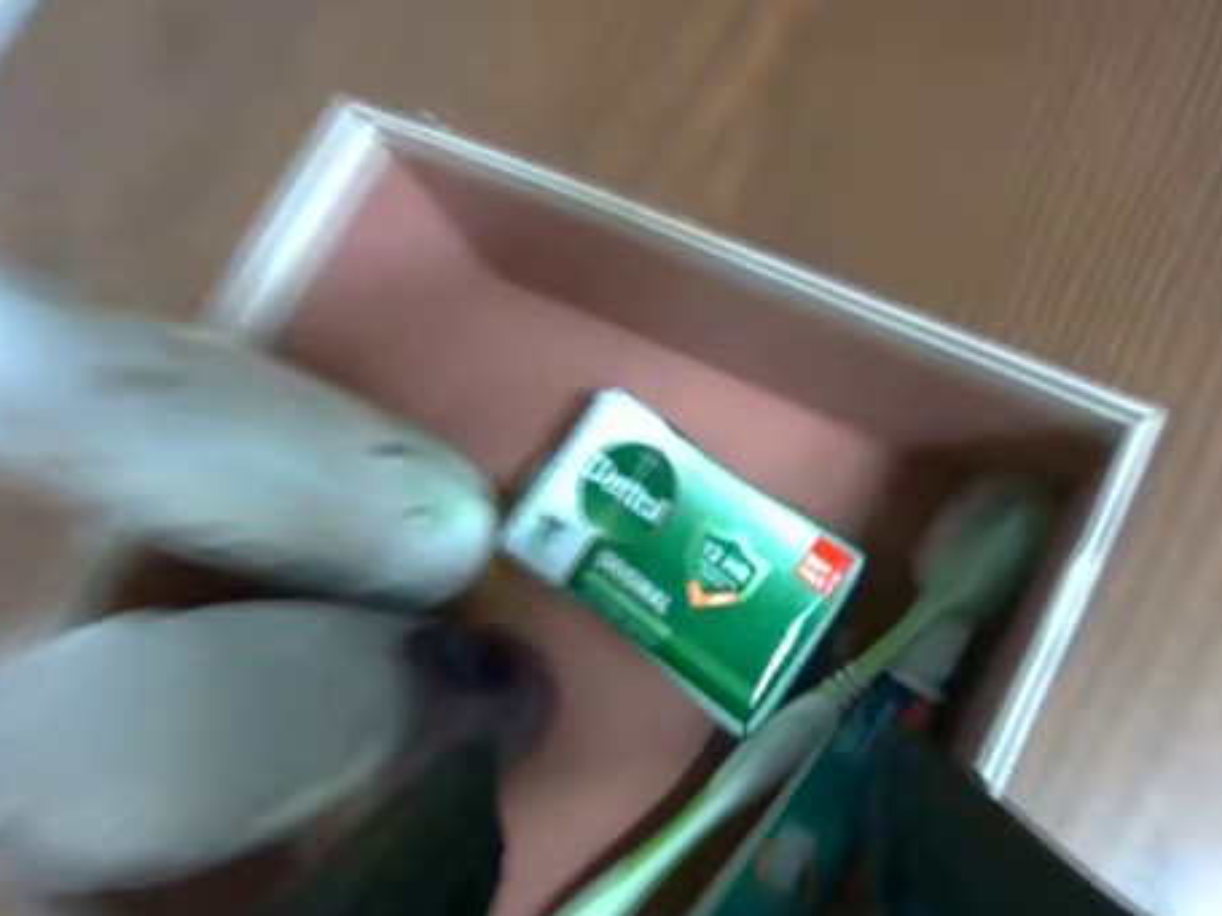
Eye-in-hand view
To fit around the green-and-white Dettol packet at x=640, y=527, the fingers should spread 5.1 centimetres.
